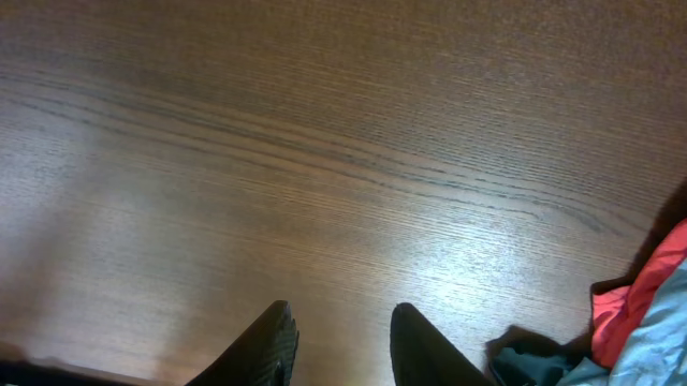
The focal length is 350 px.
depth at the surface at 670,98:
0.207 m
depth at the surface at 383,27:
0.203 m
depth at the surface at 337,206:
0.262 m
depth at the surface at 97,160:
0.262 m
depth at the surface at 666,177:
0.229 m
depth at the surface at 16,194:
0.284 m
